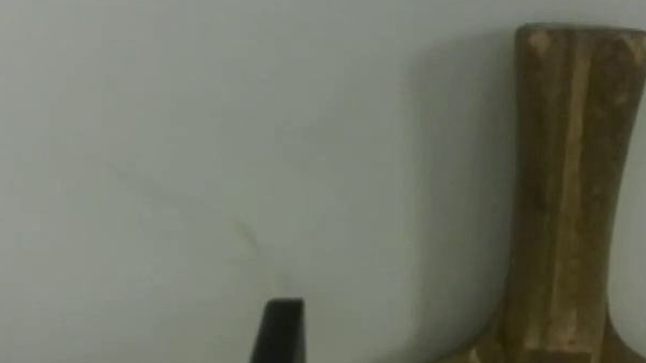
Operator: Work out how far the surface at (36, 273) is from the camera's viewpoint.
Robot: 0.235 meters
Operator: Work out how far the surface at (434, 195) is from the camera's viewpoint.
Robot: 0.222 meters
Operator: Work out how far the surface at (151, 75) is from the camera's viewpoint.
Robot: 0.218 meters
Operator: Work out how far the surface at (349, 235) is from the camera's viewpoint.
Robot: 0.227 meters
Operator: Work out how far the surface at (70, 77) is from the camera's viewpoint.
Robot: 0.219 meters
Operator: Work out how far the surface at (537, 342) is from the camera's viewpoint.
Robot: 0.209 meters
